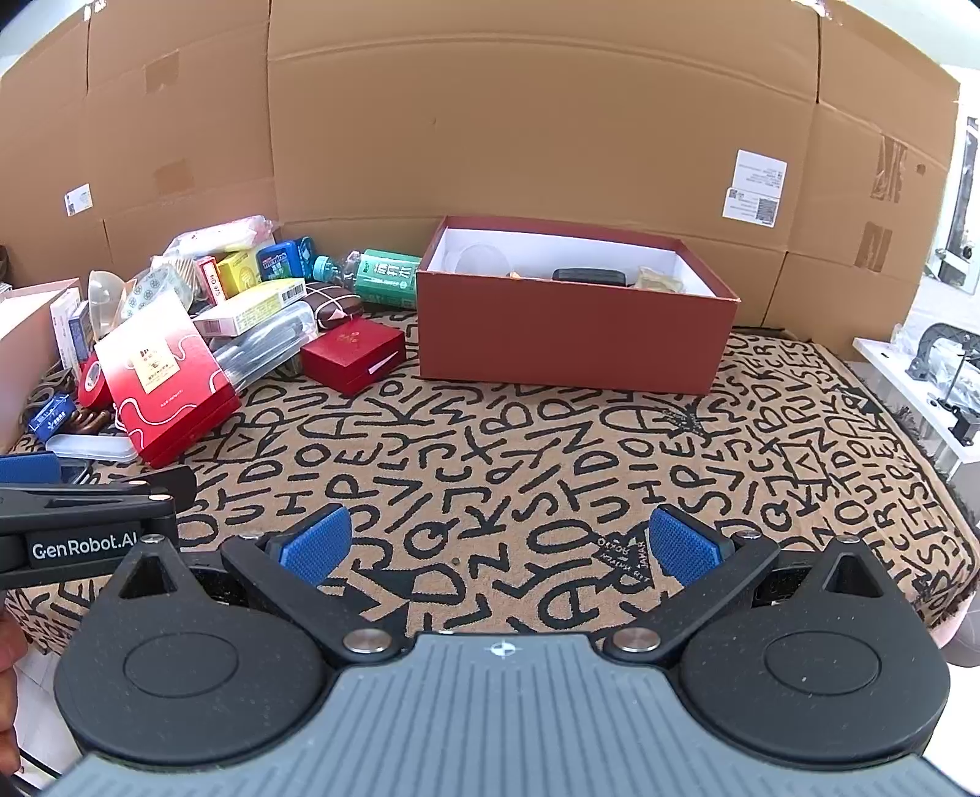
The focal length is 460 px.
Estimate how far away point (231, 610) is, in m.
0.055
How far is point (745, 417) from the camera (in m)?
0.405
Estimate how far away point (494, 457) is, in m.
0.349
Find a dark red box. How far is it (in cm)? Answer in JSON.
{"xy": [348, 358], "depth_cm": 39.8}
